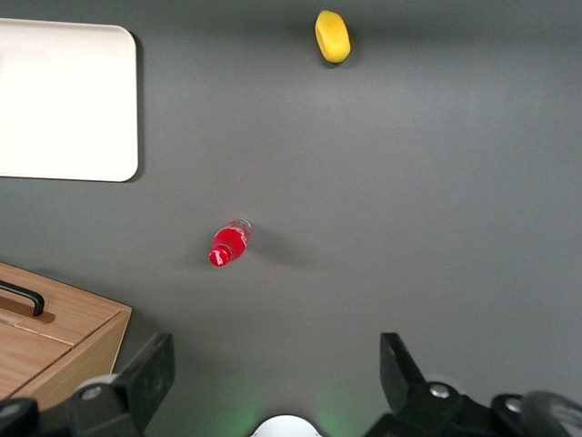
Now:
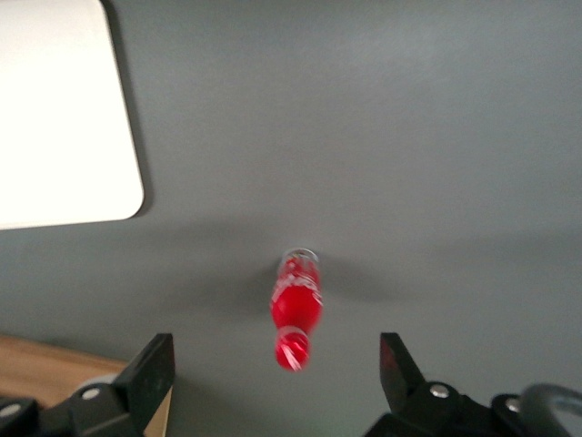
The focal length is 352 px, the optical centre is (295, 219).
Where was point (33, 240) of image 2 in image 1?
[48, 188]
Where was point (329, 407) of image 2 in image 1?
[246, 345]
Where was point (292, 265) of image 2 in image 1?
[231, 224]
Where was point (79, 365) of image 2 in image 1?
[61, 288]
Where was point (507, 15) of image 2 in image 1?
[381, 90]
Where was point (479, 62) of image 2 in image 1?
[364, 114]
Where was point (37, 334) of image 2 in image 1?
[33, 261]
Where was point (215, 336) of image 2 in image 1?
[169, 278]
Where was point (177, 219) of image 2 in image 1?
[157, 187]
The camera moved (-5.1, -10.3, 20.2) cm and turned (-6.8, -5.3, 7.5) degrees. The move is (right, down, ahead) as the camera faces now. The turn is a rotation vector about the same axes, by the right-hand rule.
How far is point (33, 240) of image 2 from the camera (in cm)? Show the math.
Same point in image 1: (48, 188)
Lens distortion: small
Without the rotation = (48, 188) rotated by (6.8, 5.3, -7.5) degrees = (87, 178)
Disparity in y = 178 - 240 = -62 px
Pixels from centre = 178 - 219 = -41 px
Depth = (focal length * move down - pixels from centre * move ahead) / disparity = (352 * (-10.3) - (-41) * 20.2) / (-62) = (-3625.6 - (-828.2)) / (-62) = -2797.4 / (-62) = 45.1 cm
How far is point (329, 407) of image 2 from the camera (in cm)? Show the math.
Same point in image 1: (246, 345)
Lens distortion: small
Without the rotation = (246, 345) rotated by (6.8, 5.3, -7.5) degrees = (293, 302)
Disparity in y = 302 - 407 = -105 px
Pixels from centre = 302 - 219 = 83 px
Depth = (focal length * move down - pixels from centre * move ahead) / disparity = (352 * (-10.3) - 83 * 20.2) / (-105) = (-3625.6 - 1676.6) / (-105) = -5302.2 / (-105) = 50.5 cm
